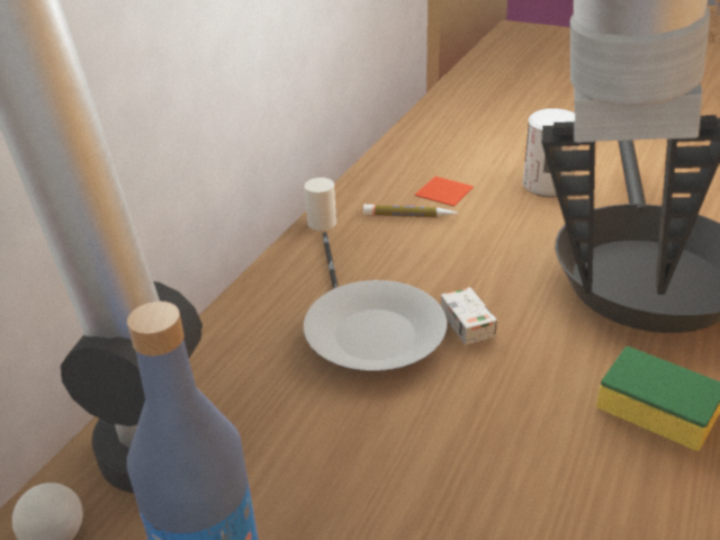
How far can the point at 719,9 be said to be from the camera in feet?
7.400

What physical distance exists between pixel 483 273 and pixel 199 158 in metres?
0.484

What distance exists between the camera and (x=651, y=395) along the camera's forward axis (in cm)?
76.7

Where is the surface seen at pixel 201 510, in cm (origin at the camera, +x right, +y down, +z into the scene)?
(-10.2, 15.5, 51.1)

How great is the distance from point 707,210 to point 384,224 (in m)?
0.456

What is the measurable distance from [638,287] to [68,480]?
0.679 metres

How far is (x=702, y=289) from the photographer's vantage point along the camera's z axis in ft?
3.145

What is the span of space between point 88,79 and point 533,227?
2.008 feet

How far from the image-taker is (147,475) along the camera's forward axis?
50.1cm

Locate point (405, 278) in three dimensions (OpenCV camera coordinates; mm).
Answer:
(58, 11, 1005)

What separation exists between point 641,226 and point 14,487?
2.896 feet

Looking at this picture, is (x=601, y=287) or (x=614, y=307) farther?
(x=601, y=287)

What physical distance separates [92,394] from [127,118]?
0.483 metres

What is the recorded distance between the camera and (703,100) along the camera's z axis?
1.426m

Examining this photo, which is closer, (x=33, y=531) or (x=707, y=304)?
(x=33, y=531)

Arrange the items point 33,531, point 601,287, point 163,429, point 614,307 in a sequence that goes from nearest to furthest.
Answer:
point 163,429
point 33,531
point 614,307
point 601,287

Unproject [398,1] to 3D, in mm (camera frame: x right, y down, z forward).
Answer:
(86, -596, 1755)

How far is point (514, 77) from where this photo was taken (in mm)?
1549

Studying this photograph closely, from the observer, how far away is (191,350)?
728mm

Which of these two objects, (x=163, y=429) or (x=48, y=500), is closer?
(x=163, y=429)

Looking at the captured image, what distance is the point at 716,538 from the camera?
2.220 feet

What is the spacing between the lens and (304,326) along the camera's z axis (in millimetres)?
897

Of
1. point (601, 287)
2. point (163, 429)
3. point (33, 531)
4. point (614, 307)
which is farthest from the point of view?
point (601, 287)
